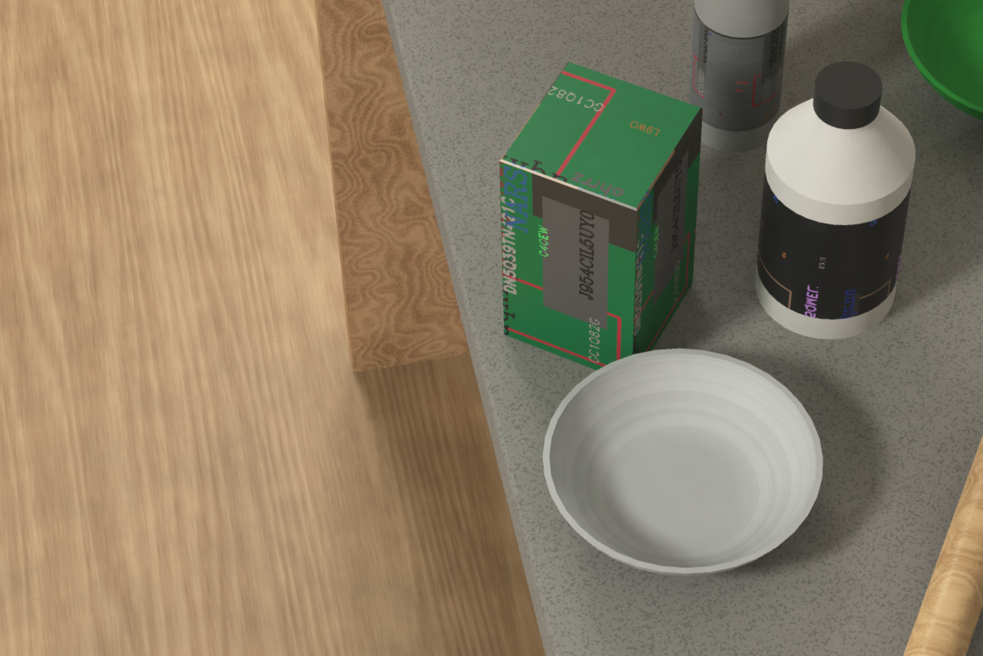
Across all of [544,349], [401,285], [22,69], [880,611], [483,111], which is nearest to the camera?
[880,611]

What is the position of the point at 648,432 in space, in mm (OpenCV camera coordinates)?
(73, 49, 1233)

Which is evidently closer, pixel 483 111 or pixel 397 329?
pixel 483 111

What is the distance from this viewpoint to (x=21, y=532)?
6.847 feet

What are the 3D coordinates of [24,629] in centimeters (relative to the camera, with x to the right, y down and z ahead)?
(-35.7, 23.0, 202.9)

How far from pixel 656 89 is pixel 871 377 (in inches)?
8.44

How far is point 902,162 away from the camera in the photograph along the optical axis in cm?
120.6

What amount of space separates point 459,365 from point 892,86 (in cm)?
85.4

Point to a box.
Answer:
(599, 217)

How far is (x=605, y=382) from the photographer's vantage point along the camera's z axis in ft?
4.029

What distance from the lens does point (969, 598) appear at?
114.9 centimetres

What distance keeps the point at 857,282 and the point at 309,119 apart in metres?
1.184

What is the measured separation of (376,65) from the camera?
6.293 feet

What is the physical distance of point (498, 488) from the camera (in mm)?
2104

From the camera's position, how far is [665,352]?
123.3 centimetres

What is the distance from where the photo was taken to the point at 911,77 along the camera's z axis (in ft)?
4.536

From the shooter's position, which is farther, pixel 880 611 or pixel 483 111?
pixel 483 111

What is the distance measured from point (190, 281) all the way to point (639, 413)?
1067 mm
